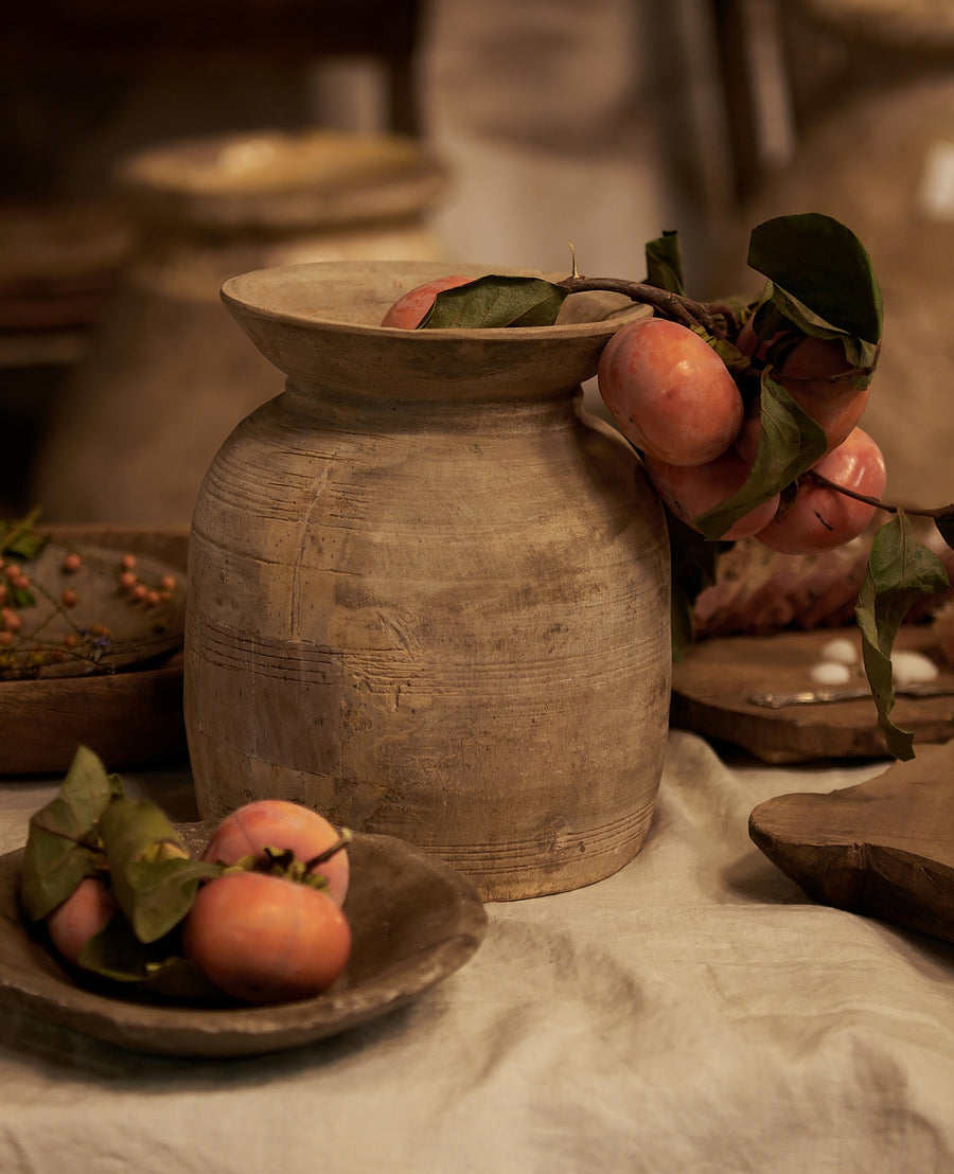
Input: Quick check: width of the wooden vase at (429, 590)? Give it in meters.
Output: 0.234 m.
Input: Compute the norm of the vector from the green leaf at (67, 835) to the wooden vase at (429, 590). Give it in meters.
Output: 0.200 m.
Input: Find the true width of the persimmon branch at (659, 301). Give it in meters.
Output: 0.009 m.
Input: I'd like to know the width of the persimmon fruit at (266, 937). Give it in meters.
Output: 0.069 m.
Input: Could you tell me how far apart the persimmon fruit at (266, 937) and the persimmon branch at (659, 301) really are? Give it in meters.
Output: 0.371 m.
